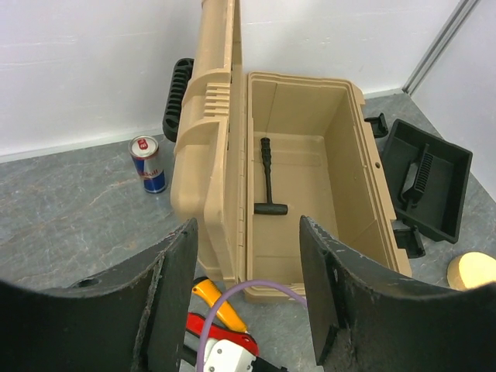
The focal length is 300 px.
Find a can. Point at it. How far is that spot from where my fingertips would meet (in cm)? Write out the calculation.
Where the fingertips would meet: pixel (248, 227), depth: about 14.9 cm
Can: pixel (143, 147), depth: about 54.9 cm
Forward = object depth - fingertip depth = 54.9 - 14.9 = 40.0 cm
Right of the fingertips: about -19.5 cm
Down from the fingertips: about -9.1 cm
Total distance = sqrt(forward^2 + right^2 + down^2) = sqrt(40.0^2 + (-19.5)^2 + (-9.1)^2) = 45.4 cm
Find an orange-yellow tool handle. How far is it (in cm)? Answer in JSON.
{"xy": [204, 287], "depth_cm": 53.8}
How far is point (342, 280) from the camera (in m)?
0.08
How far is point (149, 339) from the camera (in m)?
0.08
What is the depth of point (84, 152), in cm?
68.4
